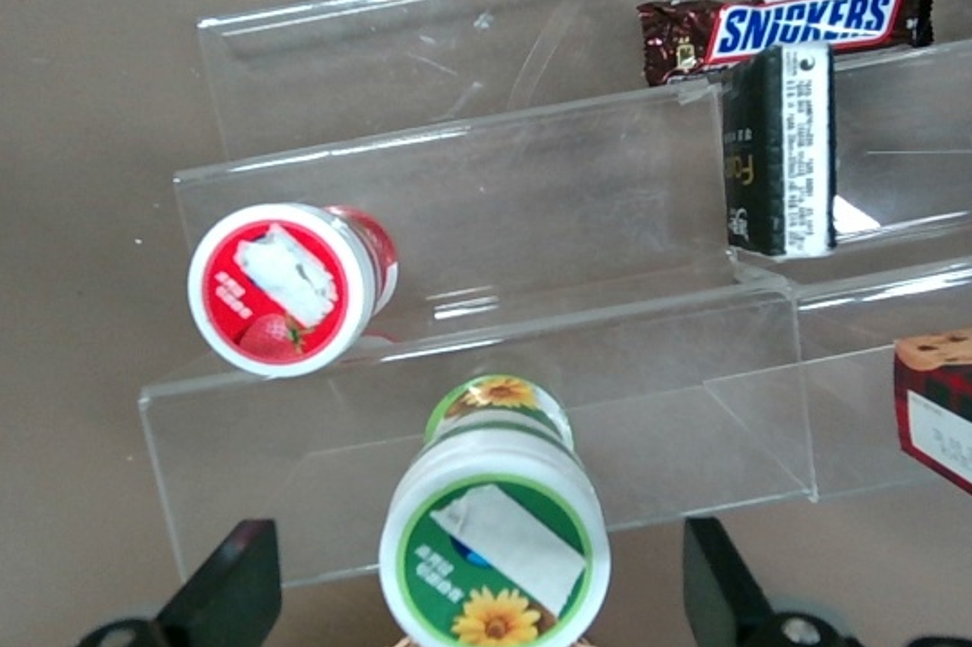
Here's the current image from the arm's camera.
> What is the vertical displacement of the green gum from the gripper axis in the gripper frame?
down: 0.6 cm
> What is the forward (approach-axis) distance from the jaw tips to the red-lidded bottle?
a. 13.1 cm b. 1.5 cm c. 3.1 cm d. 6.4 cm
d
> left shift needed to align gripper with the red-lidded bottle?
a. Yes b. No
a
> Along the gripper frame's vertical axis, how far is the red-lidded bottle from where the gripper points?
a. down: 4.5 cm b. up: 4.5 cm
b
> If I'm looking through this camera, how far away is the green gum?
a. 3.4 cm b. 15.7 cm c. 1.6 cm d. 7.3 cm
b
